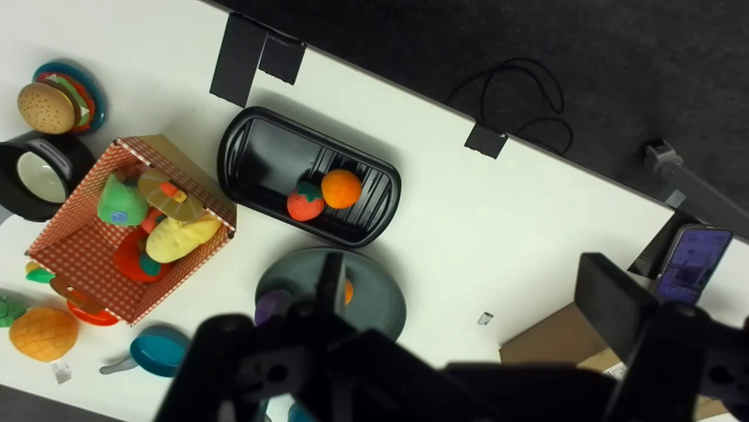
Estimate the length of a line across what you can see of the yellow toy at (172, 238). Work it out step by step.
Actual size ≈ 10.6 cm
Edges: (148, 255), (209, 214)
Size in the image = sqrt((209 - 148)^2 + (255 - 214)^2) = 73 px
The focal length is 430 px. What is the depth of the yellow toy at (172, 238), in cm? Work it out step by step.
Distance from the camera = focal length * actual size / size in the image = 430 * 10.6 / 73 = 62.4 cm
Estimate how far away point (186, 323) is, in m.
0.790
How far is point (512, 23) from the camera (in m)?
1.223
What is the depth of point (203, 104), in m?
0.583
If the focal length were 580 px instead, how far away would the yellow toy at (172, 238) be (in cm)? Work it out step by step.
Distance from the camera = focal length * actual size / size in the image = 580 * 10.6 / 73 = 84.2 cm
